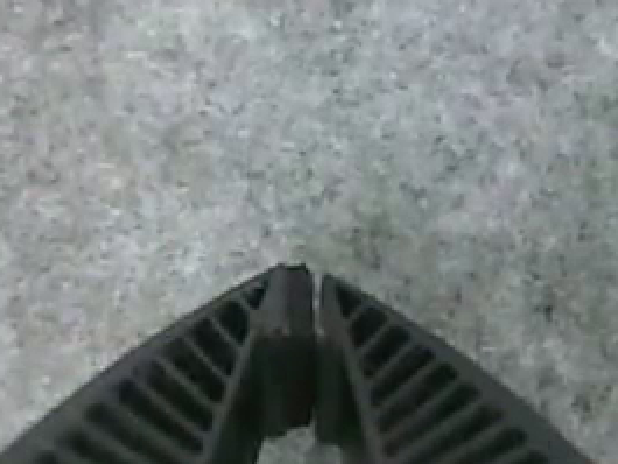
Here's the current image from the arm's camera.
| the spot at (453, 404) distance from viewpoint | 4 in |
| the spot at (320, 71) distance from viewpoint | 6 in |
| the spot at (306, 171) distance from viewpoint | 6 in |
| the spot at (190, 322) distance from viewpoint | 5 in |
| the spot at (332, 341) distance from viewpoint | 5 in |
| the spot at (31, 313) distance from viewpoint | 6 in |
